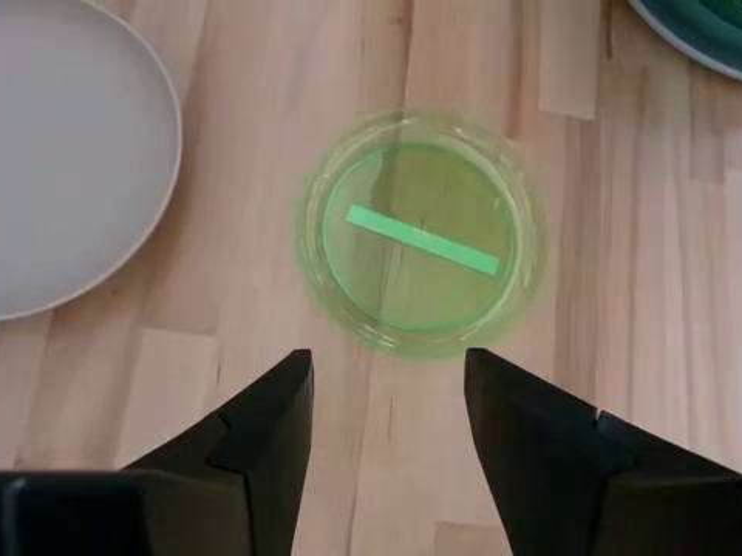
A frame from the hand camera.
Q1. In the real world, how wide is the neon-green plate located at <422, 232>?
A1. 153 mm.

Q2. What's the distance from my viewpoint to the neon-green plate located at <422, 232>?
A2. 310 mm.

